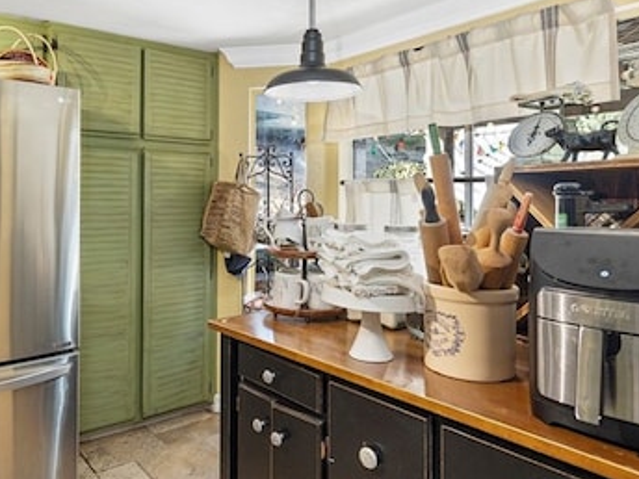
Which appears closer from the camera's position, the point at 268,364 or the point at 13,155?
the point at 268,364

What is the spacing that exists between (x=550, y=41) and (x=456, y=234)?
1361mm

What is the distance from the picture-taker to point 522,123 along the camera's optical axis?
1.68 metres

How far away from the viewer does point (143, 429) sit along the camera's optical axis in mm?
2989

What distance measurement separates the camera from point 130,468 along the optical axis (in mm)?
2570

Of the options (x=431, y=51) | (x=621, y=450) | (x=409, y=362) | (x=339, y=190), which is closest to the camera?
(x=621, y=450)

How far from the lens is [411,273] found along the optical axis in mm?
1368

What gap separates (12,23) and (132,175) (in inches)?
41.4

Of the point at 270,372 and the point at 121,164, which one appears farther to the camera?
the point at 121,164

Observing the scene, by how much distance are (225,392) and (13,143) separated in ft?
4.23

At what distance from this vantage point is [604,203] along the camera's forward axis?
151cm

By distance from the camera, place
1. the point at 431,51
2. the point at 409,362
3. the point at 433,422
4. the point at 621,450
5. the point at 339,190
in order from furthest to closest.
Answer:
the point at 339,190 > the point at 431,51 > the point at 409,362 > the point at 433,422 > the point at 621,450

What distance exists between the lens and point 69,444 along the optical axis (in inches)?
83.0

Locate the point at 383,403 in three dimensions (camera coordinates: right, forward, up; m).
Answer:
(0.13, 1.22, -0.37)

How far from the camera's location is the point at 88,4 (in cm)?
227

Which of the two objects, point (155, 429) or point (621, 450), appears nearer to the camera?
point (621, 450)

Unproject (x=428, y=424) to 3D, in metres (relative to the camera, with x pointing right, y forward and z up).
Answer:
(0.21, 1.14, -0.38)

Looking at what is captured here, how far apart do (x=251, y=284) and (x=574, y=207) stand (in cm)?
227

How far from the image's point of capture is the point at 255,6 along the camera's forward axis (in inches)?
95.7

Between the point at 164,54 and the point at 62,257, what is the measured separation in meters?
1.53

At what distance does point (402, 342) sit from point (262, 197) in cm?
195

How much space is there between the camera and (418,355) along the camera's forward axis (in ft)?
4.69

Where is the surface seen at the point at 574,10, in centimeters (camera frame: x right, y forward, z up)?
(101, 215, 94)
